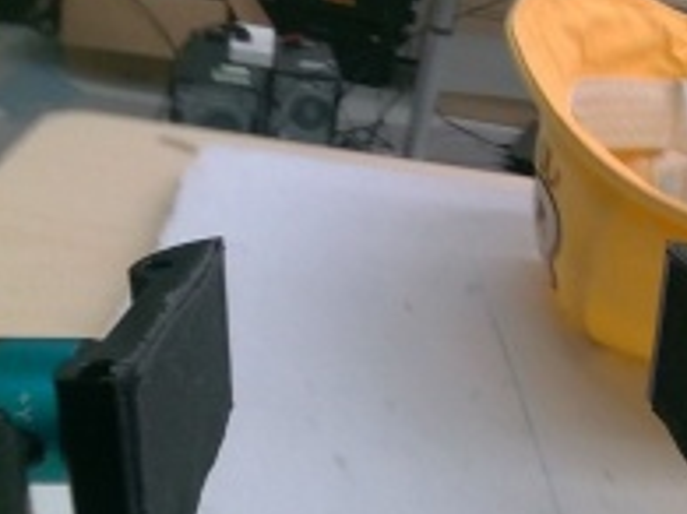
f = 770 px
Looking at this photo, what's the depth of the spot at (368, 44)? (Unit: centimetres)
~274.6 cm.
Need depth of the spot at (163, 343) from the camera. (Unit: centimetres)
~7.8 cm.
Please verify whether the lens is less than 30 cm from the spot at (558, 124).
Yes.
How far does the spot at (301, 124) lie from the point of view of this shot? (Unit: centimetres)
~169.1 cm.
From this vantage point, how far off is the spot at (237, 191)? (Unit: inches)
~14.1 in.
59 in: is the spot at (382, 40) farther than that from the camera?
Yes.
